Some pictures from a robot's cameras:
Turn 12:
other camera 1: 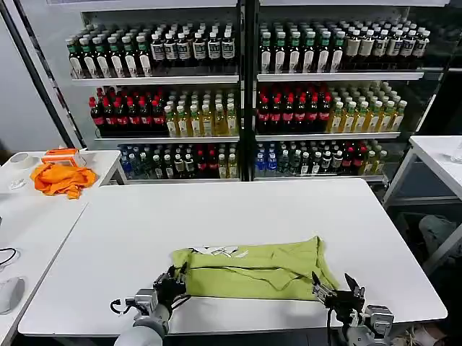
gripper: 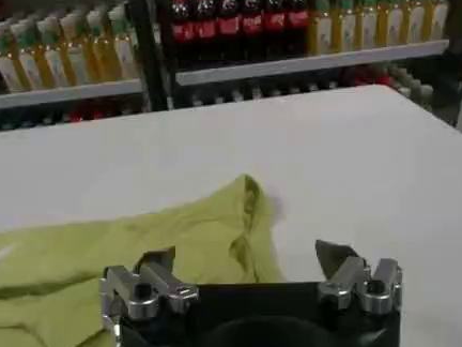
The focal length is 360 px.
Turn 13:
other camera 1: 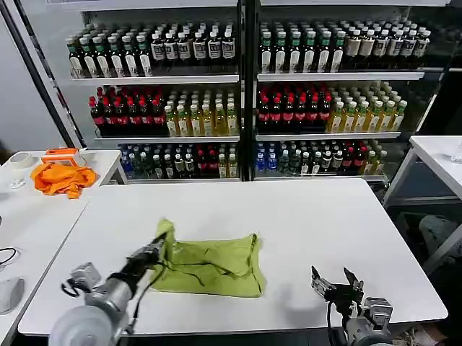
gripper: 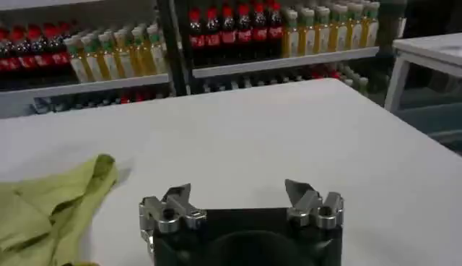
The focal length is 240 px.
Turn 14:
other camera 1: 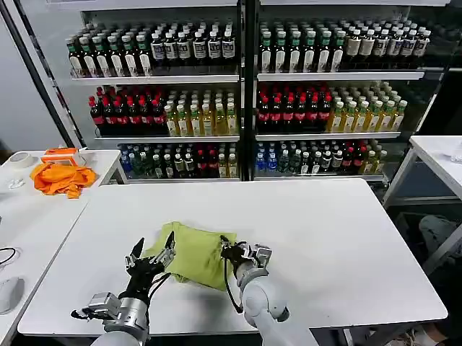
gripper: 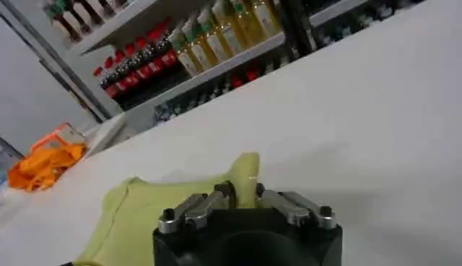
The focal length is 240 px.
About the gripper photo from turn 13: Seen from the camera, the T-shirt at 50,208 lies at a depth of 0.325 meters.
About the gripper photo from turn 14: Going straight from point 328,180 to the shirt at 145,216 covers 0.236 meters.
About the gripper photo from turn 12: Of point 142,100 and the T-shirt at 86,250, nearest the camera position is the T-shirt at 86,250.
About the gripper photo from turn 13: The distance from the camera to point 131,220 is 0.306 meters.
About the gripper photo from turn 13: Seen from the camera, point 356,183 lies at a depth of 0.325 meters.
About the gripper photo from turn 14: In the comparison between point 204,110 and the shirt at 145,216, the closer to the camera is the shirt at 145,216.
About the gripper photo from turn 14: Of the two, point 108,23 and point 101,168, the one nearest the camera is point 101,168.
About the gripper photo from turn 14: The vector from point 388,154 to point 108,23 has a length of 1.124 meters.
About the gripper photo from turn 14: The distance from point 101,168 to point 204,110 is 0.283 meters.
